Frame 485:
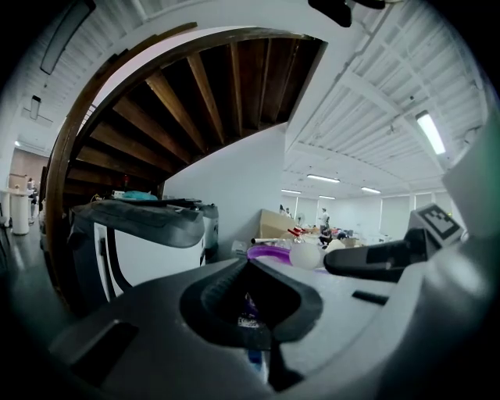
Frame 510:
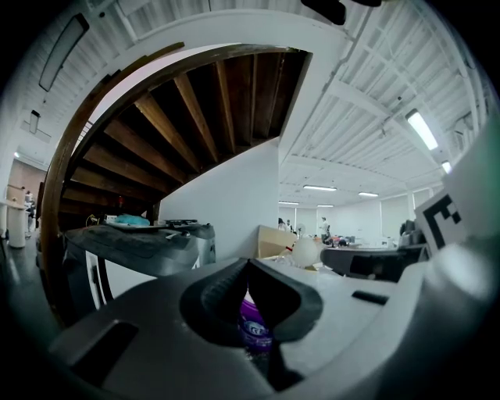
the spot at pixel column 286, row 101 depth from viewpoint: 111cm.
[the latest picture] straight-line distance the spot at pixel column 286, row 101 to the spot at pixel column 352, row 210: 634cm.
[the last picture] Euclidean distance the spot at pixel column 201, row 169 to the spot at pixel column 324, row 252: 164cm.
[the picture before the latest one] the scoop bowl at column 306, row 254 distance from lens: 15cm.
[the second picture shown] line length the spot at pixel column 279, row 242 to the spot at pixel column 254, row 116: 155cm.
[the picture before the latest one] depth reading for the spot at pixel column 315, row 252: 15cm.
